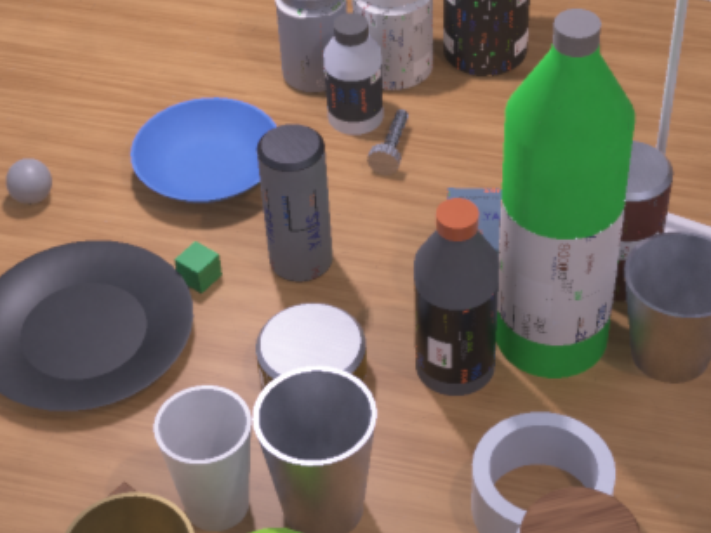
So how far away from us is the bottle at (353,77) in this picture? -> ~135 cm
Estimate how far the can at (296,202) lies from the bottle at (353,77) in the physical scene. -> ~19 cm
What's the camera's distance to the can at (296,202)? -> ~121 cm
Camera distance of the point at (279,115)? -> ~142 cm
